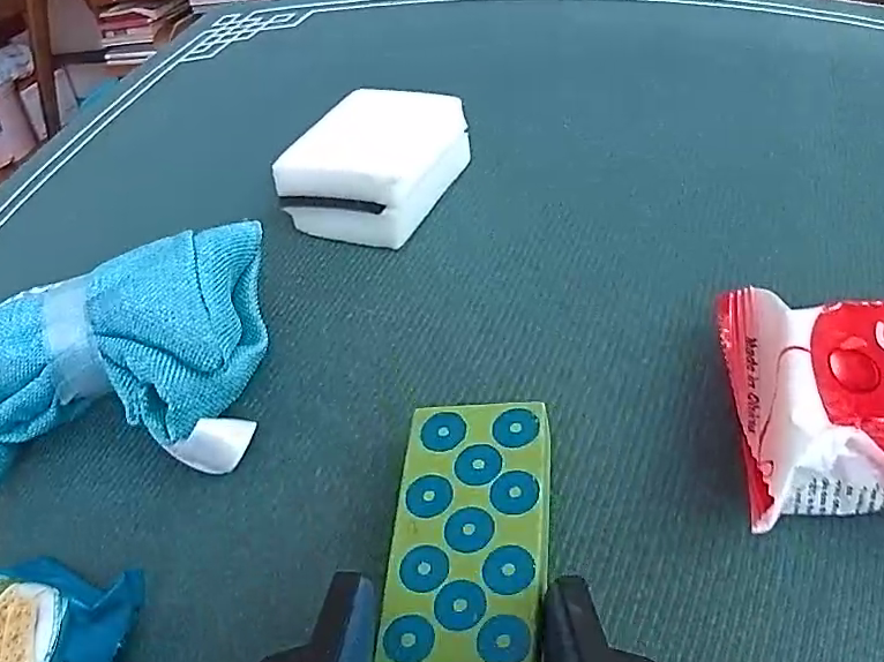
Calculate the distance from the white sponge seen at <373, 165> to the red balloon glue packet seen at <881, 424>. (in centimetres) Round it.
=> approximately 15 cm
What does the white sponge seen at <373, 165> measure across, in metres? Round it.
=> approximately 0.07 m
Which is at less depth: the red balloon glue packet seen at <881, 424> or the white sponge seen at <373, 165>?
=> the red balloon glue packet
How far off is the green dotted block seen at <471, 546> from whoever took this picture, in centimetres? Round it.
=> approximately 13 cm
